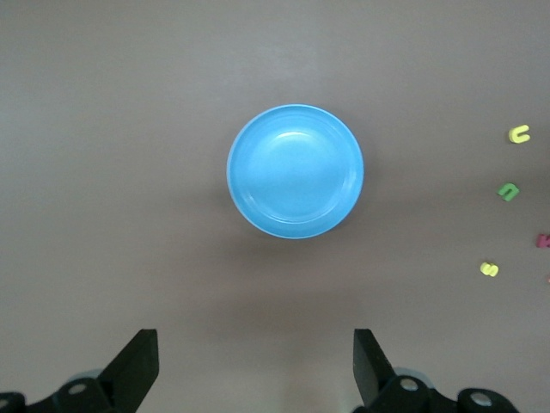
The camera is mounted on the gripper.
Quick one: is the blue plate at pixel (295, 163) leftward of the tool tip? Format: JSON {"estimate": false}
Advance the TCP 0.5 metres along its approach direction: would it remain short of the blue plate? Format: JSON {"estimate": false}
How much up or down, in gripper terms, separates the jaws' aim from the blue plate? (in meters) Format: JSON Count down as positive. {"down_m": -0.103}
